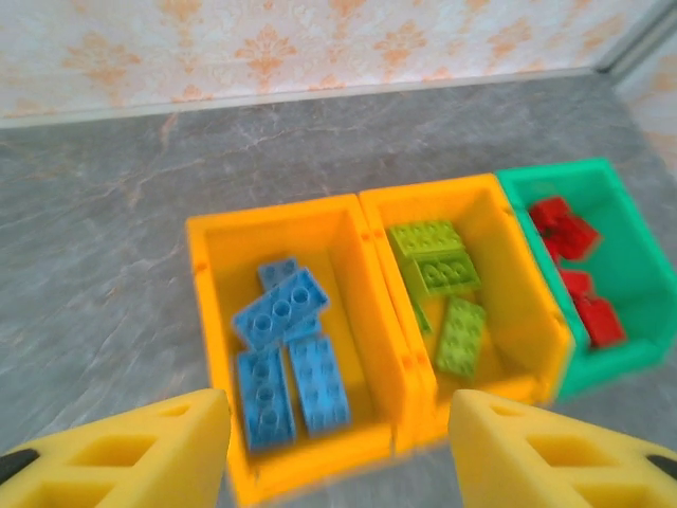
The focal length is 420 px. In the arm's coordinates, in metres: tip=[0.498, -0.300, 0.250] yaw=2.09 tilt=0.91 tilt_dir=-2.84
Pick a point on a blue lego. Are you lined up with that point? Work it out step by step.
Blue lego: pixel (261, 323)
Going straight down, the gripper lands at: (263, 433)
Error right in the picture ≈ -0.006 m
Error up in the picture ≈ 0.069 m
Picture right, in the arm's axes = (cos(yaw), sin(yaw)) = (cos(2.09), sin(2.09)) = (-0.496, 0.868)
Picture up, in the arm's axes = (-sin(yaw), cos(yaw)) = (-0.868, -0.496)
Move = error right · picture right + error up · picture up = -0.006 · (-0.496, 0.868) + 0.069 · (-0.868, -0.496) = (-0.057, -0.039) m
Target = tip + move = (0.498, -0.300) + (-0.057, -0.039) = (0.441, -0.339) m
Distance to move = √((-0.057)² + (-0.039)²) = 0.069 m
Lined up (within 0.02 m)? 0.069 ≥ 0.02, so no
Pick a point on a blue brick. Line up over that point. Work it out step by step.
Blue brick: pixel (323, 396)
Going straight down, the gripper lands at: (263, 433)
Error right in the picture ≈ 0.042 m
Error up in the picture ≈ 0.025 m
Picture right, in the arm's axes = (cos(yaw), sin(yaw)) = (cos(2.09), sin(2.09)) = (-0.496, 0.868)
Picture up, in the arm's axes = (-sin(yaw), cos(yaw)) = (-0.868, -0.496)
Move = error right · picture right + error up · picture up = 0.042 · (-0.496, 0.868) + 0.025 · (-0.868, -0.496) = (-0.043, 0.024) m
Target = tip + move = (0.498, -0.300) + (-0.043, 0.024) = (0.455, -0.276) m
Distance to move = √((-0.043)² + 0.024²) = 0.049 m
Lined up before the move (within 0.02 m)? 0.049 ≥ 0.02, so no
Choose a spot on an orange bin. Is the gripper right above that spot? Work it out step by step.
Orange bin: pixel (527, 343)
Going straight down, the gripper lands at: (263, 433)
Error right in the picture ≈ 0.198 m
Error up in the picture ≈ 0.063 m
Picture right, in the arm's axes = (cos(yaw), sin(yaw)) = (cos(2.09), sin(2.09)) = (-0.496, 0.868)
Picture up, in the arm's axes = (-sin(yaw), cos(yaw)) = (-0.868, -0.496)
Move = error right · picture right + error up · picture up = 0.198 · (-0.496, 0.868) + 0.063 · (-0.868, -0.496) = (-0.153, 0.141) m
Target = tip + move = (0.498, -0.300) + (-0.153, 0.141) = (0.345, -0.159) m
Distance to move = √((-0.153)² + 0.141²) = 0.208 m
Lined up (within 0.02 m)? 0.208 ≥ 0.02, so no
